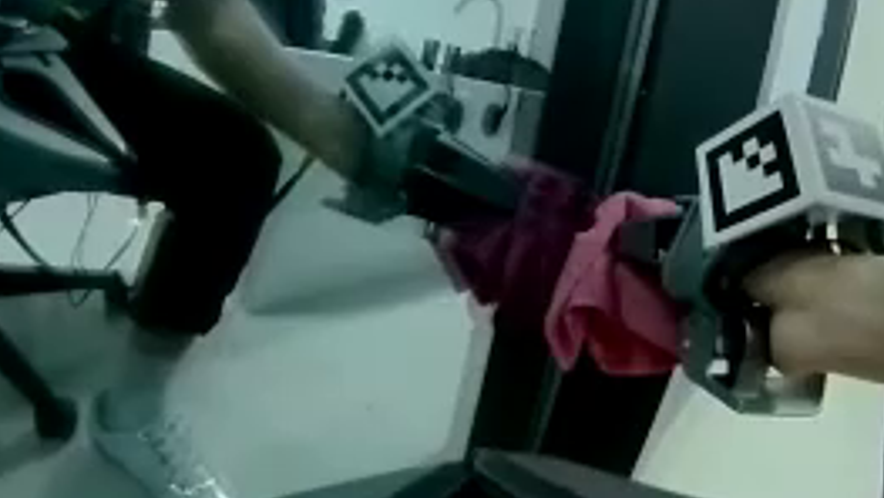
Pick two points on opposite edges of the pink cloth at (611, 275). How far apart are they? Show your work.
Actual span ≈ 12.8 cm
Endpoints: (611, 200), (611, 371)
Apparent span = 371 − 200 = 171 px
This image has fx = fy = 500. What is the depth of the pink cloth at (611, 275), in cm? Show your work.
Depth = focal length × actual span ÷ apparent span = 500 × 12.8 ÷ 171 = 37.4 cm
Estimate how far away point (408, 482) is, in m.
0.092
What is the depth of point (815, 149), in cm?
20.4
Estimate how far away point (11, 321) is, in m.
0.733
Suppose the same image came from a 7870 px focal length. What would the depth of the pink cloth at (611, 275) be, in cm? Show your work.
Depth = focal length × actual span ÷ apparent span = 7870 × 12.8 ÷ 171 = 589.1 cm
